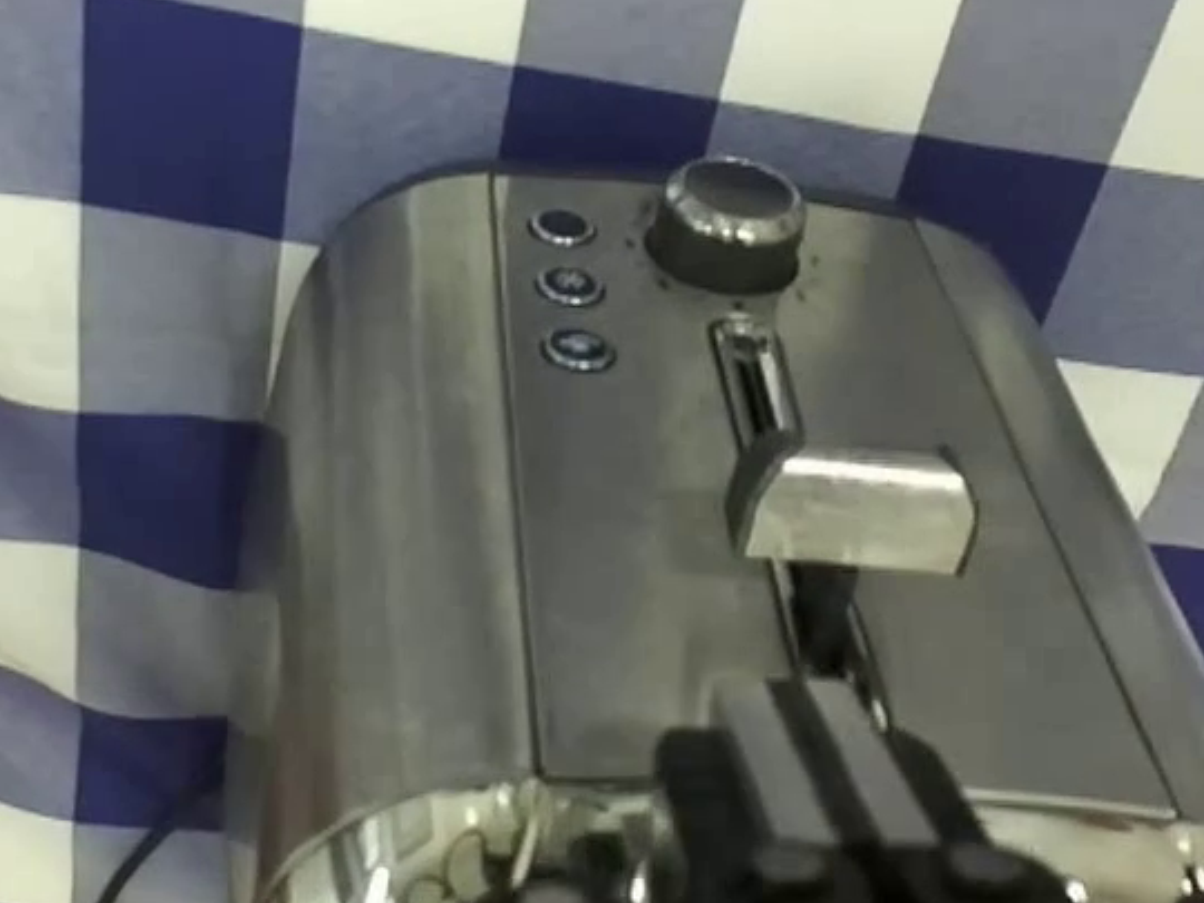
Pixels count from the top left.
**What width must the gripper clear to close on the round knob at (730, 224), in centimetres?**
2.5 centimetres.

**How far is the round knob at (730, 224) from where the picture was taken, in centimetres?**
27.6 centimetres.

